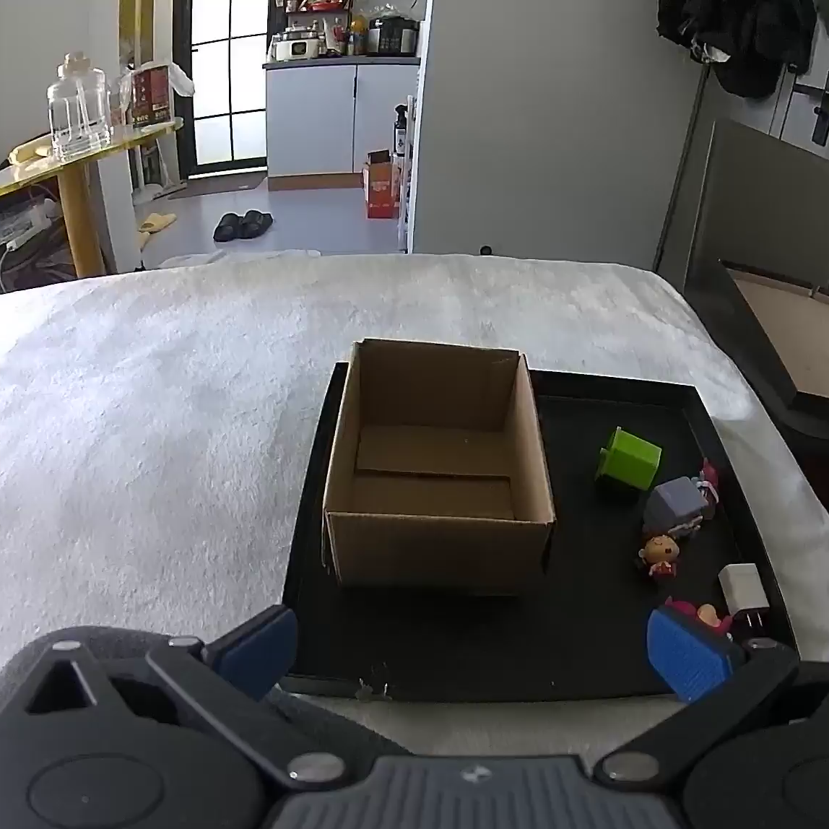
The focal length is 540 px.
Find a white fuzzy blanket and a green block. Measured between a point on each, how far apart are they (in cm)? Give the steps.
White fuzzy blanket: at (105, 445), depth ≈ 47.1 cm
Green block: at (630, 458), depth ≈ 46.1 cm
Gap in the image plane ≈ 52.9 cm
Depth gap = 47.1 - 46.1 = 1.0 cm
Straight-line distance = √(gap in the image plane² + depth gap²) = √(52.9² + 1.0²) = 52.9 cm
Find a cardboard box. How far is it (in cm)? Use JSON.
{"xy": [437, 493], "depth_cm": 45.5}
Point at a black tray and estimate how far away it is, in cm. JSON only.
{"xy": [570, 640], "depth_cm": 38.6}
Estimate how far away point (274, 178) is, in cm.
243.1
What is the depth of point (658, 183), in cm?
158.4
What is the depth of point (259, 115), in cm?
248.5
